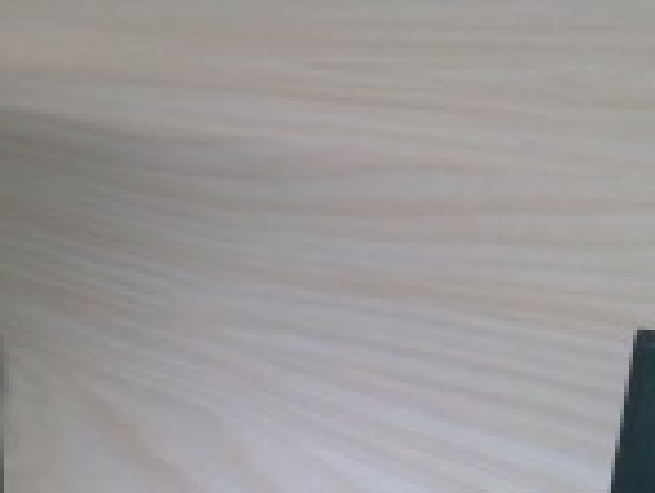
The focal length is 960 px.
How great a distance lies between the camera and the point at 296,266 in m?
0.278

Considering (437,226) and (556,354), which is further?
(437,226)

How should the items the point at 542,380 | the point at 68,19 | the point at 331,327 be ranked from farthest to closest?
the point at 68,19
the point at 331,327
the point at 542,380

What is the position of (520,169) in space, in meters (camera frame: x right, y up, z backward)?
(0.055, 0.022, -0.288)

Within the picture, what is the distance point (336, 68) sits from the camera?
36.2 cm

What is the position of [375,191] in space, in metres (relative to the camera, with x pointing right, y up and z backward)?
(0.014, 0.016, -0.297)

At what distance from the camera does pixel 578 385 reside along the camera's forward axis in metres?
0.221

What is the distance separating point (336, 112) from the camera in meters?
0.338

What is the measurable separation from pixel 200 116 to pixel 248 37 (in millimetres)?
57

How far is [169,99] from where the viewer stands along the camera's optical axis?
0.376m

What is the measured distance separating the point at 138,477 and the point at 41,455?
0.103ft

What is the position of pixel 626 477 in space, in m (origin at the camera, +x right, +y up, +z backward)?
(0.030, -0.024, -0.100)

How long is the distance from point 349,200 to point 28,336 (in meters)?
0.107

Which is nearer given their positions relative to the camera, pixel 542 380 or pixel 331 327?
pixel 542 380

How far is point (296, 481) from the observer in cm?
21.7

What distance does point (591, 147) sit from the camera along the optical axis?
0.287 meters

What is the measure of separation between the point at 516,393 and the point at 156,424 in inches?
3.54

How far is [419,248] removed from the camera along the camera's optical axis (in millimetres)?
271

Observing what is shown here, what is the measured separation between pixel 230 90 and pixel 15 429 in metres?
0.168

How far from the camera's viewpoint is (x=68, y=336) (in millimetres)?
278

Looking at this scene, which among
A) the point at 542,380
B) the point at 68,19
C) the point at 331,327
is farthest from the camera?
the point at 68,19

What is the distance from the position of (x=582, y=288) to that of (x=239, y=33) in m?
0.214

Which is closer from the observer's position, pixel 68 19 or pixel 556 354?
pixel 556 354
